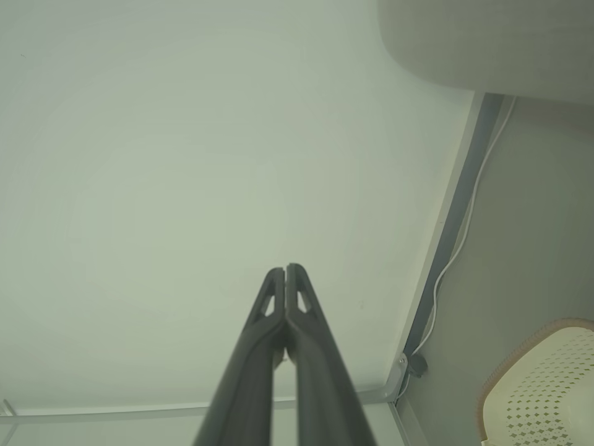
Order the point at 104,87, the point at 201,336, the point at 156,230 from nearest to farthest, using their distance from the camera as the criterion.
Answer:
1. the point at 104,87
2. the point at 156,230
3. the point at 201,336

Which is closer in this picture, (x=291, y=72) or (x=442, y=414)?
(x=291, y=72)

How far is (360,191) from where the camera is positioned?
698 millimetres

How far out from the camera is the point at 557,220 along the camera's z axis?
52.4cm

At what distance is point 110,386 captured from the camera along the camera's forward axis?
0.79 meters

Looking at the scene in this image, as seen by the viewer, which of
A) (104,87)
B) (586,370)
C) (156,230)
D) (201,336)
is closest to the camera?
(586,370)

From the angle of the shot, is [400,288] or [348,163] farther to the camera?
[400,288]

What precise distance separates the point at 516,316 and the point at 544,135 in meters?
0.34

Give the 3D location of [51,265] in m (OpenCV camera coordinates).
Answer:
(-0.542, 0.092, 0.635)

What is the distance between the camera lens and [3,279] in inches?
24.65

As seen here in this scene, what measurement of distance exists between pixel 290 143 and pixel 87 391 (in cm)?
86.6

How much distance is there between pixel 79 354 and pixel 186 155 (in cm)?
60.4

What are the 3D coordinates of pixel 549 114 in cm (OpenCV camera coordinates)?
(43.4, -18.6, 54.5)

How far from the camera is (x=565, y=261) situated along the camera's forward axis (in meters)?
0.51

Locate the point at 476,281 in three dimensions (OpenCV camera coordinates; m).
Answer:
(0.411, 0.135, 0.707)

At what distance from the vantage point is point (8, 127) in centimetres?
52.3

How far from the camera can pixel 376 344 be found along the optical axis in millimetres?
887

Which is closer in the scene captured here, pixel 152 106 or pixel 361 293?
pixel 152 106

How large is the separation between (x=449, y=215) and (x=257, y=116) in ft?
1.65

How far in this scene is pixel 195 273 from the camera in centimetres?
70.3

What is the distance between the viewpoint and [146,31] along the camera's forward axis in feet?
1.69

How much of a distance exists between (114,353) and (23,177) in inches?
18.61

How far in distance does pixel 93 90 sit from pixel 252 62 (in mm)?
284
